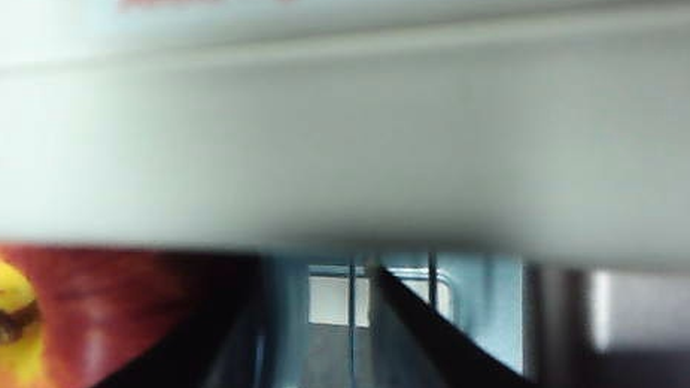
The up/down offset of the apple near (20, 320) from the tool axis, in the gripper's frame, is 0.3 centimeters down.
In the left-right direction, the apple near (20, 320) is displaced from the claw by 5.7 centimeters to the left.
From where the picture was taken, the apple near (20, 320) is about 12.7 centimeters away.
